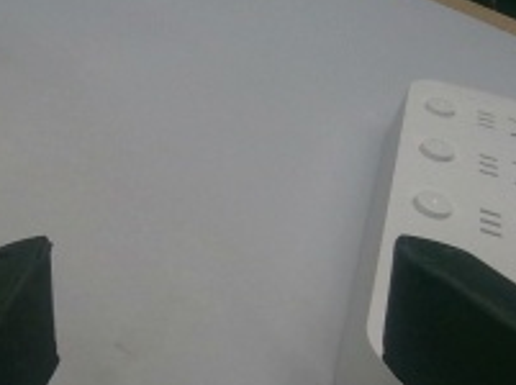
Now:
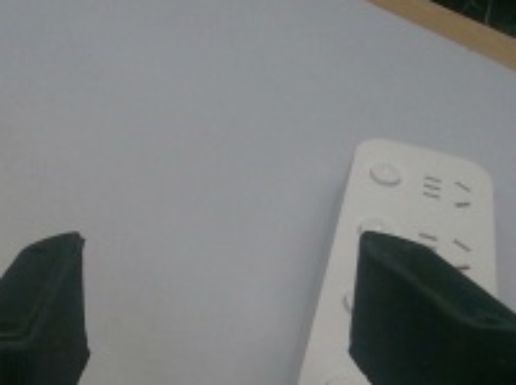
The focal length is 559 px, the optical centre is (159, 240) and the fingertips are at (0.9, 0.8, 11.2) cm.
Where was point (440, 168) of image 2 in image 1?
[492, 106]
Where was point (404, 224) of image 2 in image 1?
[464, 146]
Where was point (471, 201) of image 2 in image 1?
out of view
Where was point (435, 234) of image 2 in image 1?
[494, 156]
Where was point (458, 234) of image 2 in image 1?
out of view
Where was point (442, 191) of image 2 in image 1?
[497, 123]
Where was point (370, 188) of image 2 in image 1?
[427, 117]
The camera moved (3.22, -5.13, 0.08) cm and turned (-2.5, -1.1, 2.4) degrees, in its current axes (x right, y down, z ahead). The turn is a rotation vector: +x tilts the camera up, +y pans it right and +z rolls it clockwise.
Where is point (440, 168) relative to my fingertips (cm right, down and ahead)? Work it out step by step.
Match in image 1: (492, 106)
Lens distortion: small
Corrected for the turn = (492, 106) rotated by (2.5, 1.1, -2.4) degrees = (504, 64)
Shift in y = 64 - 168 = -104 px
Pixels from centre = 64 - 240 = -176 px
Depth = (focal length · move down - pixels from centre · move ahead) / shift = (559 · (-5.13) - (-176) · 0.08) / (-104) = (-2867.67 - (-14.08)) / (-104) = -2853.59 / (-104) = 27.4 cm
Right of the camera = (x - centre x) · depth / focal length = (440 - 159) · 27.4 / 559 = 13.8 cm
Down from the camera = (y - centre y) · depth / focal length = (168 - 240) · 27.4 / 559 = -3.5 cm
Offset = (right, down, depth) - fingertips = (13.8, -3.5, 27.4) - (0.9, 0.8, 11.2) = (12.9, -4.3, 16.2) cm
If I closed now, would that point be between the fingertips? no
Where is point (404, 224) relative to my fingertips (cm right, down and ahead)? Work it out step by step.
Match in image 1: (464, 146)
Lens distortion: small
Corrected for the turn = (464, 146) rotated by (2.5, 1.1, -2.4) degrees = (476, 106)
Shift in y = 106 - 224 = -118 px
Pixels from centre = 106 - 240 = -134 px
Depth = (focal length · move down - pixels from centre · move ahead) / shift = (559 · (-5.13) - (-134) · 0.08) / (-118) = (-2867.67 - (-10.72)) / (-118) = -2856.95 / (-118) = 24.2 cm
Right of the camera = (x - centre x) · depth / focal length = (404 - 159) · 24.2 / 559 = 10.6 cm
Down from the camera = (y - centre y) · depth / focal length = (224 - 240) · 24.2 / 559 = -0.7 cm
Offset = (right, down, depth) - fingertips = (10.6, -0.7, 24.2) - (0.9, 0.8, 11.2) = (9.7, -1.5, 13.0) cm
If I closed now, would that point be between the fingertips? no
